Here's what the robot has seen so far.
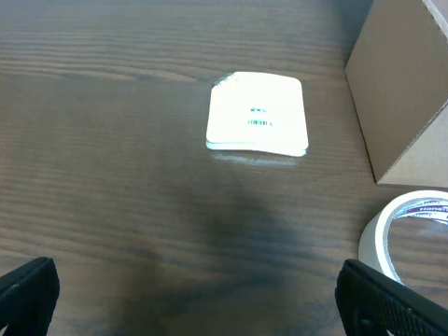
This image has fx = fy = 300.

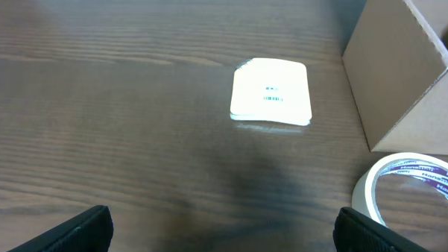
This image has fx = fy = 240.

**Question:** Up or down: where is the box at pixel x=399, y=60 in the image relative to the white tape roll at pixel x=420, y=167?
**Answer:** up

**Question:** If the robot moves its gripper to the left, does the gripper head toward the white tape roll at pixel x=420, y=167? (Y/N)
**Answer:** N

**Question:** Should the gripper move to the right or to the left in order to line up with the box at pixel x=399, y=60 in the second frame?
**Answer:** right

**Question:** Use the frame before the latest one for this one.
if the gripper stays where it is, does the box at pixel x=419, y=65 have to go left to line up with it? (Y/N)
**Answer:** Y

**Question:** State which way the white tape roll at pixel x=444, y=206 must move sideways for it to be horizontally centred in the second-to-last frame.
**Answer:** left

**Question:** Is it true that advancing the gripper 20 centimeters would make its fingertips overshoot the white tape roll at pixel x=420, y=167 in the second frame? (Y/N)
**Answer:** Y

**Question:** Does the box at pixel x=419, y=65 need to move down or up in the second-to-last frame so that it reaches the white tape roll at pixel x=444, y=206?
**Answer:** down

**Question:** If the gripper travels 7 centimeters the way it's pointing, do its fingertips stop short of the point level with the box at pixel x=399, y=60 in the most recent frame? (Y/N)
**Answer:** Y

